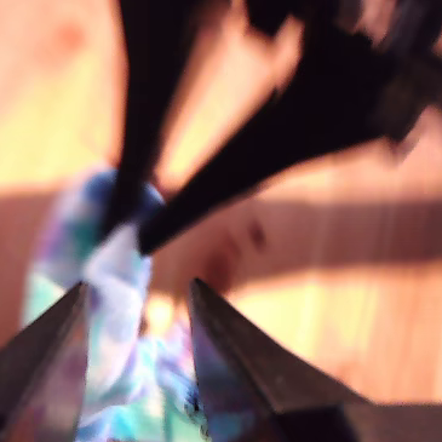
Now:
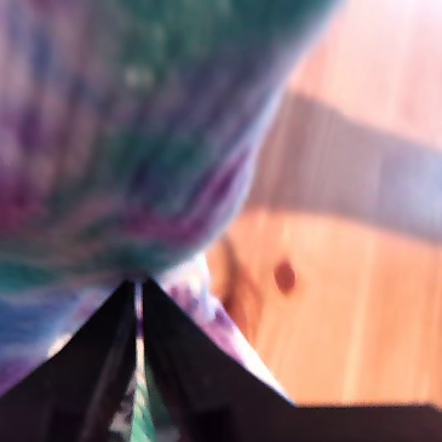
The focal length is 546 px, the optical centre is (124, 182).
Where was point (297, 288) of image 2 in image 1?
[268, 246]
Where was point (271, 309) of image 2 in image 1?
[250, 260]
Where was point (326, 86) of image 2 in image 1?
hidden
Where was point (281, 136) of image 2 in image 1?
hidden
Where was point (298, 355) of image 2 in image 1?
[270, 285]
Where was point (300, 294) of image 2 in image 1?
[271, 249]
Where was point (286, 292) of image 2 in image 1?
[260, 249]
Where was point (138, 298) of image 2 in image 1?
on the gripper
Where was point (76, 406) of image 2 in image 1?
on the gripper
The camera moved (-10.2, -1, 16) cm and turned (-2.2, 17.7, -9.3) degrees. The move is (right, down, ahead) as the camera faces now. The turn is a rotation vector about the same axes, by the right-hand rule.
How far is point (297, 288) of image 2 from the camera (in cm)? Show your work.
Same point in image 1: (268, 246)
Lens distortion: small
Without the rotation = (268, 246) rotated by (2.2, -17.7, 9.3) degrees = (87, 231)
Disparity in x = 87 - 297 = -210 px
Pixels from centre = 87 - 124 = -37 px
Depth = (focal length * move right - pixels from centre * move ahead) / disparity = (546 * (-10.2) - (-37) * 16) / (-210) = (-5569.2 - (-592)) / (-210) = -4977.2 / (-210) = 23.7 cm
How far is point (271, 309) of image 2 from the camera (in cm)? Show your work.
Same point in image 1: (250, 260)
Lens distortion: small
Without the rotation = (250, 260) rotated by (2.2, -17.7, 9.3) degrees = (67, 243)
Disparity in x = 67 - 271 = -204 px
Pixels from centre = 67 - 124 = -57 px
Depth = (focal length * move right - pixels from centre * move ahead) / disparity = (546 * (-10.2) - (-57) * 16) / (-204) = (-5569.2 - (-912)) / (-204) = -4657.2 / (-204) = 22.8 cm
